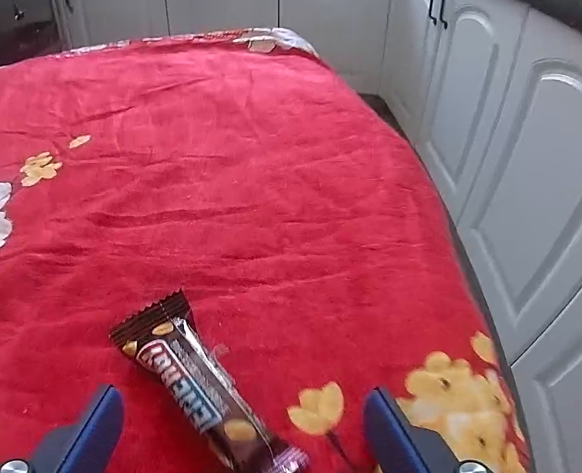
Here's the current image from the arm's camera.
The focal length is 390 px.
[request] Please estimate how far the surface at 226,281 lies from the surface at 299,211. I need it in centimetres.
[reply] 5.4
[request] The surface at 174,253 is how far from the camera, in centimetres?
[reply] 16.7
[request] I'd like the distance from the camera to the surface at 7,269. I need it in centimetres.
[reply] 15.3
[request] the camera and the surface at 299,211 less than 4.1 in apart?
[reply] No
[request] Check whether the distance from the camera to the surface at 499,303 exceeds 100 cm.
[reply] No
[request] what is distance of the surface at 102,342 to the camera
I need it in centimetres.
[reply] 13.3
